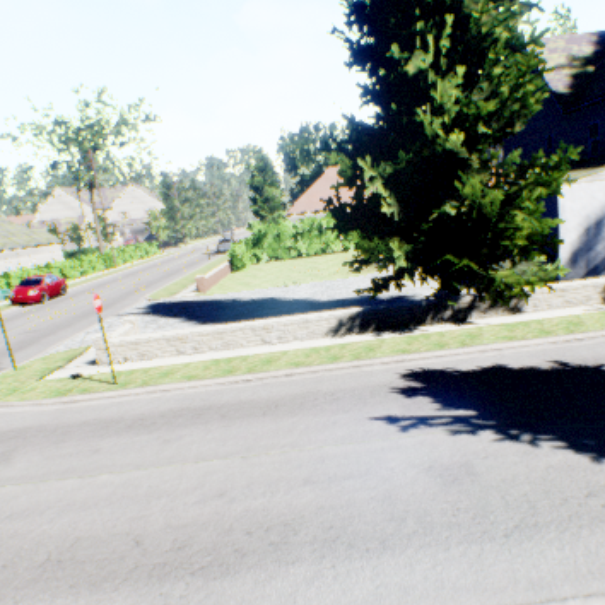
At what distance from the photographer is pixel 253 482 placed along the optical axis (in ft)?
25.9

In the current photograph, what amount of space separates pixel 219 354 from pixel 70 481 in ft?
23.6

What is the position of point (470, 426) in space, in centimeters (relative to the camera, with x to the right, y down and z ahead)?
(282, 209, 879)

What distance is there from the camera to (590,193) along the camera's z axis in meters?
18.7

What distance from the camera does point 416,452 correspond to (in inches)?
321

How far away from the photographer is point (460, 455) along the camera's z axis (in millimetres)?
7825

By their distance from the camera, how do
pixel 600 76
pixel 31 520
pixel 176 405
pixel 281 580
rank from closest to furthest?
pixel 281 580, pixel 31 520, pixel 176 405, pixel 600 76

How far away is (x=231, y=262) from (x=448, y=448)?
110 ft

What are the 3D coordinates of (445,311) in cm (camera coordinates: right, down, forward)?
(419, 34, 1579)

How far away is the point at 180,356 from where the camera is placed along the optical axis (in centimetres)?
1619

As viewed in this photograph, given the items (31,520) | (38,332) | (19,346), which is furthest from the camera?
(38,332)

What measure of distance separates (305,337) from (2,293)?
8953 mm

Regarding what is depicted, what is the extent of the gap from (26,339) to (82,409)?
1226 cm

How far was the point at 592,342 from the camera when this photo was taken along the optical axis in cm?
1250

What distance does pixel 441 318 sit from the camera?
623 inches

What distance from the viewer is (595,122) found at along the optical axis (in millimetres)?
25477

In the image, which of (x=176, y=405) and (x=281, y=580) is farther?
(x=176, y=405)

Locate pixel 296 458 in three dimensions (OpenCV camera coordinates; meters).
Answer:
(-0.08, 2.52, 8.50)

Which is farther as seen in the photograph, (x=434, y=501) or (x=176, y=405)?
(x=176, y=405)

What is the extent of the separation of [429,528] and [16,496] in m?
6.49

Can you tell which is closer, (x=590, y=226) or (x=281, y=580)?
(x=281, y=580)

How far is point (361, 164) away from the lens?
14.0m

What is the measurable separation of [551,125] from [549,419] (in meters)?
26.1
